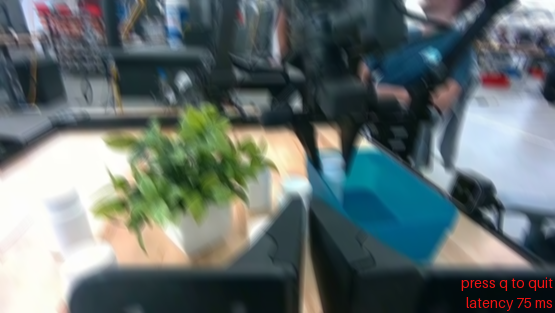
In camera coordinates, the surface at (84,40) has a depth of 371.9 cm.
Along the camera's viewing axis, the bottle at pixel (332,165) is 39.9 cm out.
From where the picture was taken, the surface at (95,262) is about 20.3 cm away.
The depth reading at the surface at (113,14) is 97.3 cm.
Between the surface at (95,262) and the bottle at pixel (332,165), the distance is 29.4 cm.
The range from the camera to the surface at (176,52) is 104.8 cm.
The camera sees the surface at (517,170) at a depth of 226.0 cm.
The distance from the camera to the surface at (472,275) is 3.5 cm.
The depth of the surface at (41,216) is 38.7 cm.
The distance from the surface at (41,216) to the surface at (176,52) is 81.8 cm.
